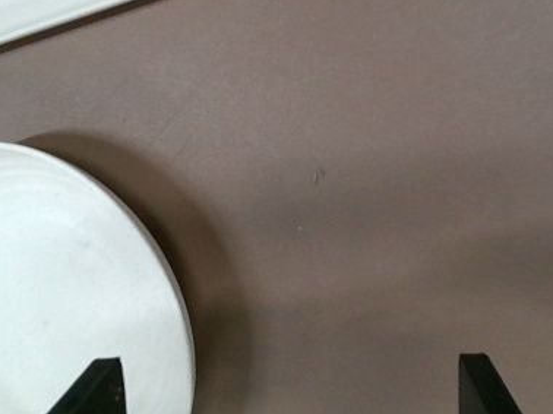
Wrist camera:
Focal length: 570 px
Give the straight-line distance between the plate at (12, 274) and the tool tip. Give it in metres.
0.208 metres.

